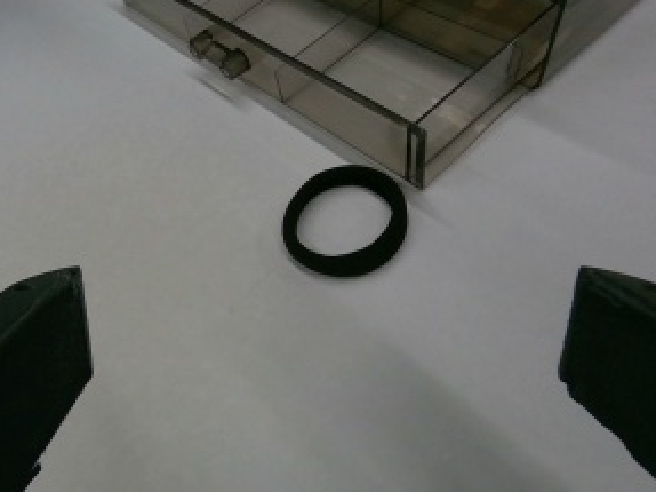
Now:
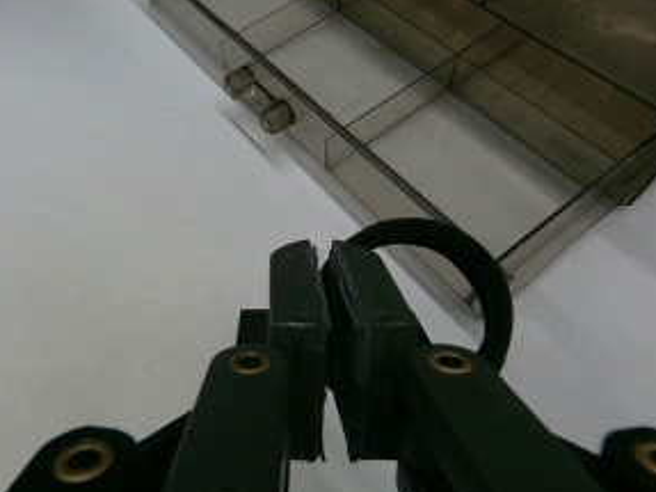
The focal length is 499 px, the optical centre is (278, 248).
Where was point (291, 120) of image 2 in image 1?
[247, 65]
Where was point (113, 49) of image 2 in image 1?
[95, 44]
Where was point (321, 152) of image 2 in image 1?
[275, 89]
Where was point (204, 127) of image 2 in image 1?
[177, 88]
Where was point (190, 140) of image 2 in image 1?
[167, 100]
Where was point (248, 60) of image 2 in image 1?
[208, 25]
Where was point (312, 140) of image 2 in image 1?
[267, 81]
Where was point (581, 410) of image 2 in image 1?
[509, 243]
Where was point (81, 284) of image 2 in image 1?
[85, 217]
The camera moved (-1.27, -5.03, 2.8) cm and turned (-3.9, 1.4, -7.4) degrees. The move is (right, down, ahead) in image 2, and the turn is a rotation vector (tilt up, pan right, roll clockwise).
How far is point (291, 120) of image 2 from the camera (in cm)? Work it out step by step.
Same point in image 1: (247, 65)
Lens distortion: small
With the camera's turn undone = (247, 65) rotated by (3.9, -1.4, 7.4) degrees = (261, 22)
Shift in y = 22 - 120 = -98 px
Pixels from centre = 22 - 248 = -226 px
Depth = (focal length * move down - pixels from centre * move ahead) / shift = (499 * (-5.03) - (-226) * 2.8) / (-98) = (-2509.97 - (-632.8)) / (-98) = -1877.17 / (-98) = 19.2 cm
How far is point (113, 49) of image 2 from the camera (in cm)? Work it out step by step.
Same point in image 1: (95, 44)
Lens distortion: small
With the camera's turn undone = (95, 44) rotated by (3.9, -1.4, 7.4) degrees = (106, -23)
Shift in y = -23 - 49 = -72 px
Pixels from centre = -23 - 248 = -271 px
Depth = (focal length * move down - pixels from centre * move ahead) / shift = (499 * (-5.03) - (-271) * 2.8) / (-72) = (-2509.97 - (-758.8)) / (-72) = -1751.17 / (-72) = 24.3 cm
